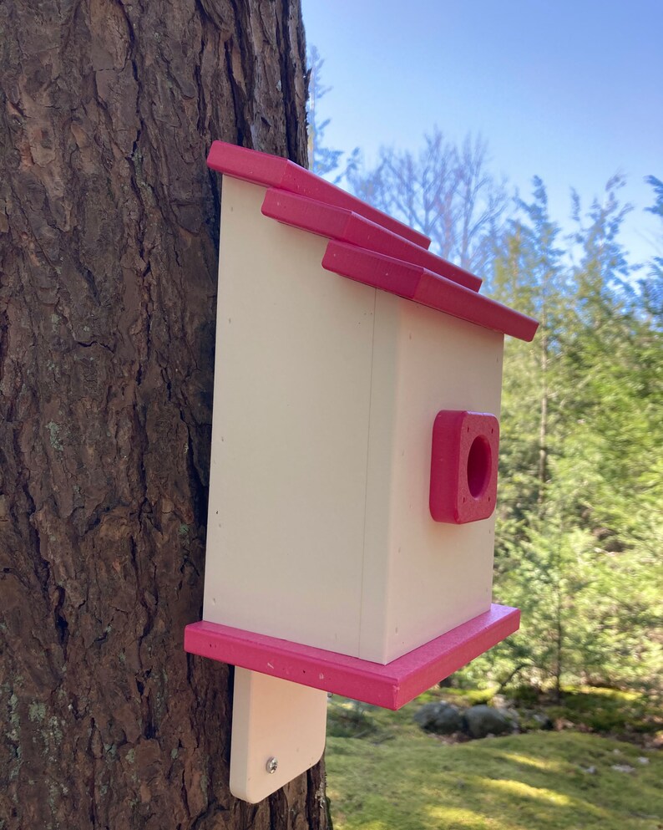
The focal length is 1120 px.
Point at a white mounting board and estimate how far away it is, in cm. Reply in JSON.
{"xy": [272, 732], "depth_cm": 71.5}
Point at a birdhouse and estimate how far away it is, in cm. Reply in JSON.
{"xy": [345, 463], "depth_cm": 63.3}
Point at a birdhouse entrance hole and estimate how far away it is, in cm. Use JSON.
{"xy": [478, 466], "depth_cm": 72.6}
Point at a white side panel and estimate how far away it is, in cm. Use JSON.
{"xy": [286, 435], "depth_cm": 65.4}
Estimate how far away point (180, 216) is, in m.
0.69
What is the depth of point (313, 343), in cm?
64.8
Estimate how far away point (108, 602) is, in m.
0.67
